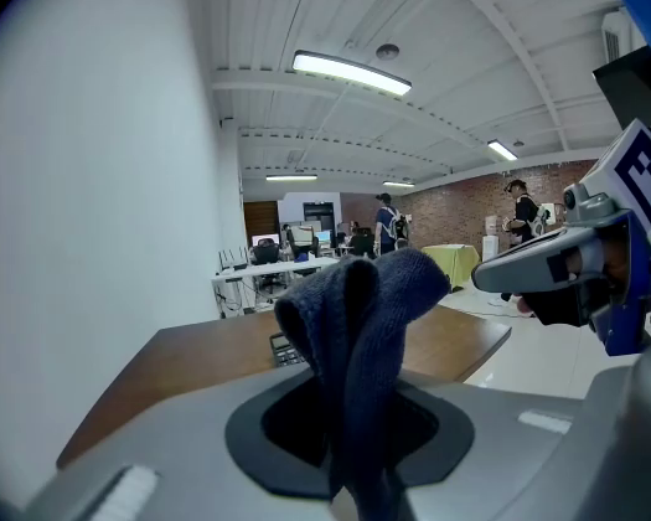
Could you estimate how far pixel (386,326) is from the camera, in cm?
7.5
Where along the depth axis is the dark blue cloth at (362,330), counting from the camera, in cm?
7.9
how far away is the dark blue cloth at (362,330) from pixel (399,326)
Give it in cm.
1.7
